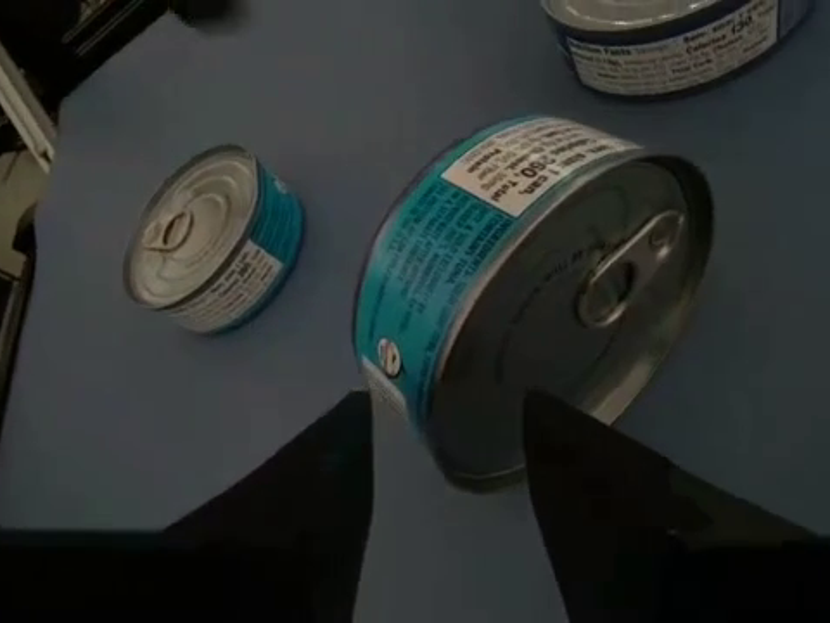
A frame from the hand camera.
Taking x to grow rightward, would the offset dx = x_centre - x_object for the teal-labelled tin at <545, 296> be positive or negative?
Negative.
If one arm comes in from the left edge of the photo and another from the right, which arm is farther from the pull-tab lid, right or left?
Left.
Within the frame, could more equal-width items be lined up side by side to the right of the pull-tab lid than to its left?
No.
